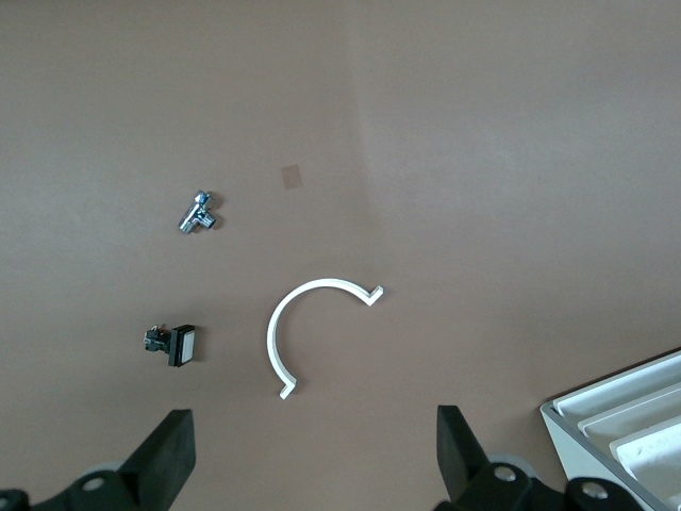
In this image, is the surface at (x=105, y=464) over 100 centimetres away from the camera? No
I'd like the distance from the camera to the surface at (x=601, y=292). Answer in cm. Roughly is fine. 57 centimetres
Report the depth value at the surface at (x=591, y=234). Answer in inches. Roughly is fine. 22 inches
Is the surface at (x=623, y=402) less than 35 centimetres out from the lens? No
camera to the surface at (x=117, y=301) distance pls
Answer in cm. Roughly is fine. 56 centimetres
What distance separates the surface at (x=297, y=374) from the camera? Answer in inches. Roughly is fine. 22 inches
